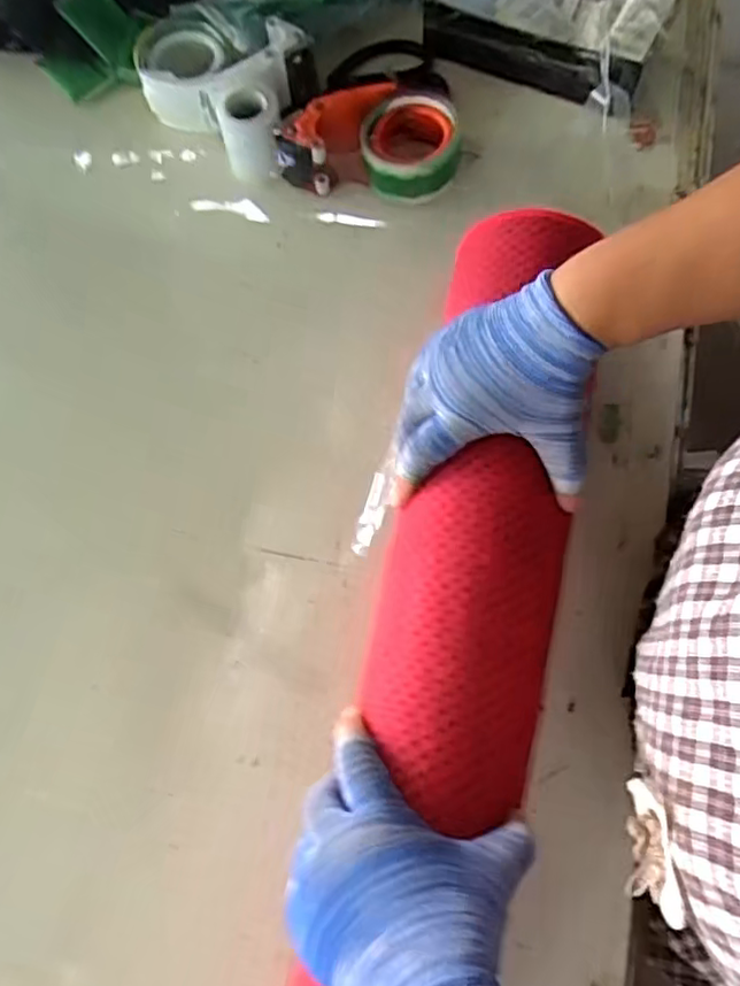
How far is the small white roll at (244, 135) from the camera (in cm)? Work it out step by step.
Endpoints: (243, 86), (259, 185)
Real size ≈ 8.8 cm
Size in the image = √((259 − 243)² + (185 − 86)²) = 100 px
Focal length ≈ 680 px
Distance from the camera = focal length × real size ÷ size in the image = 680 × 8.8 ÷ 100 = 59.8 cm
